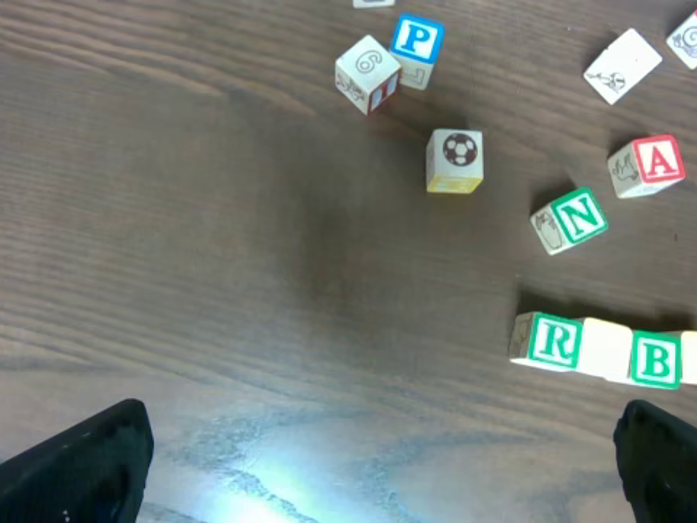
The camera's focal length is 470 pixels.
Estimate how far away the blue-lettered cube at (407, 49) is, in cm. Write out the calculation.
Physical size ≈ 3.0 cm
Edges: (391, 45), (437, 58)
Size in the image = √((437 - 391)² + (58 - 45)²) = 48 px
Distance from the camera = focal length × physical size / size in the image = 470 × 3.0 / 48 = 29.4 cm
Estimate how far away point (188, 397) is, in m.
0.27
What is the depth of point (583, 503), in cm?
28.2
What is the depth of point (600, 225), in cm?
28.3
